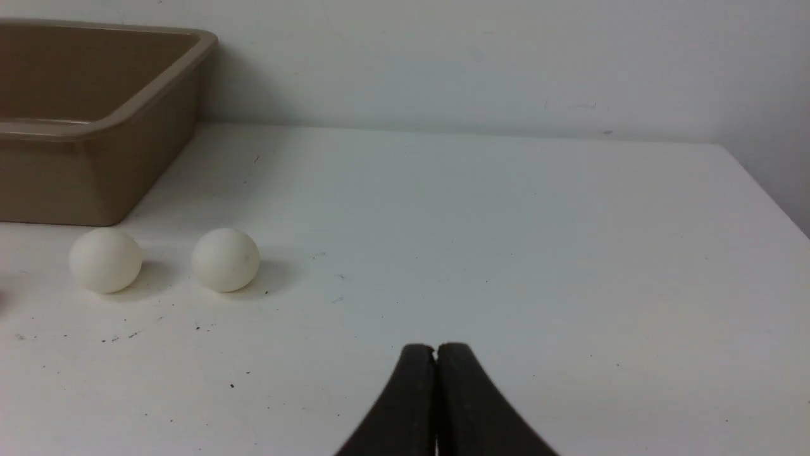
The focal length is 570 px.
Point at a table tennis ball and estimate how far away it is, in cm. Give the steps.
Position in the image: (226, 258)
Edges: (202, 283), (249, 236)
Apparent span = √((249 − 202)² + (283 − 236)²) = 66 px
Actual span ≈ 4.0 cm
Depth = focal length × actual span ÷ apparent span = 570 × 4.0 ÷ 66 = 34.5 cm
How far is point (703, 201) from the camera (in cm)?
48.8
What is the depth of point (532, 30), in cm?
52.6
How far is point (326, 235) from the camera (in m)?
0.423
